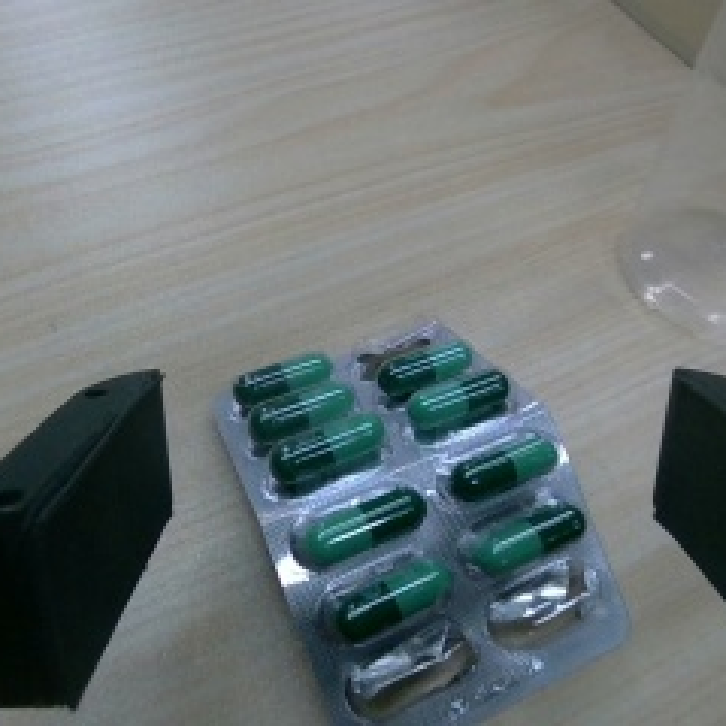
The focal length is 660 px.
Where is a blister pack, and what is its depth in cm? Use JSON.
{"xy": [403, 464], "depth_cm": 12.3}
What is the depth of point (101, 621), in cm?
7.4
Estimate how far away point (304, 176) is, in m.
0.183
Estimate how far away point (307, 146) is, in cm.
19.0
